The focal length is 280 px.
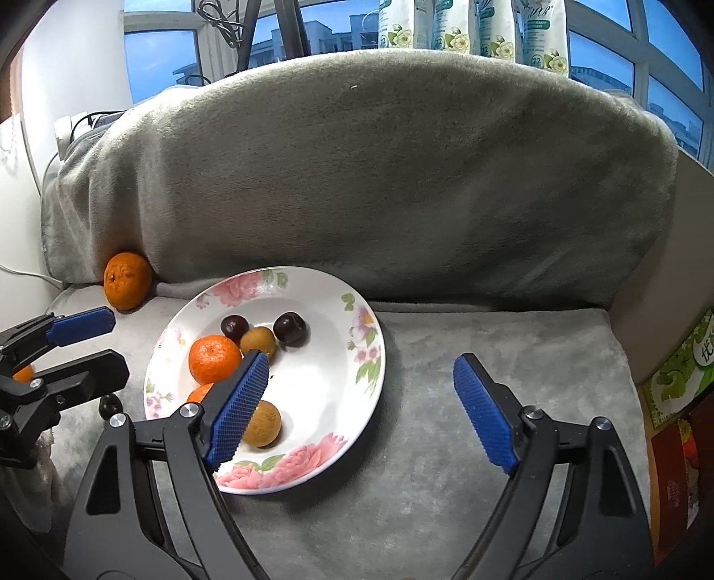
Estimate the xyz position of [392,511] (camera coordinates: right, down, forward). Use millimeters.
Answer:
(18, 127, 111)

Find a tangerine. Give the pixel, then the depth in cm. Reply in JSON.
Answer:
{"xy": [214, 359], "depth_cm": 16.0}

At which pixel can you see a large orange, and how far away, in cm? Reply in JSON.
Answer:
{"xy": [127, 280], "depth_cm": 23.0}

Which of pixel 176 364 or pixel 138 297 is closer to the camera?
pixel 176 364

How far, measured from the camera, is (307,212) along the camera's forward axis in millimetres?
187

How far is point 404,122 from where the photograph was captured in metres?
0.138

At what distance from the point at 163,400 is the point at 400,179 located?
0.730 ft

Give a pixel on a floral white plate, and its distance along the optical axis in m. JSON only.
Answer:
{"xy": [370, 357], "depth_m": 0.161}

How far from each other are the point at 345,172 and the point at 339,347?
11.5 centimetres

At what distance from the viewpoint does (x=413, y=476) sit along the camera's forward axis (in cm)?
12.7

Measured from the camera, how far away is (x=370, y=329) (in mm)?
175

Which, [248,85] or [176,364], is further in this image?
[176,364]

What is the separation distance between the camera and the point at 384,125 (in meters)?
0.141

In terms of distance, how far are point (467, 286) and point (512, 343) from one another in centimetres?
5.9

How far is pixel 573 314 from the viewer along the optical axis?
19.2cm

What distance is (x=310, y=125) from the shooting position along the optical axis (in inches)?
5.70

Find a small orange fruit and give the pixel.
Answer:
(22, 373)

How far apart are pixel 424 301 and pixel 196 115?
233 mm

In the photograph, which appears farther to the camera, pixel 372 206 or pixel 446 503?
pixel 372 206

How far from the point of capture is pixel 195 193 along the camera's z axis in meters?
0.178

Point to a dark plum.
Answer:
(109, 404)

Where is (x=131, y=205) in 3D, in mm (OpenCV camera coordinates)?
(-235, -79, 203)
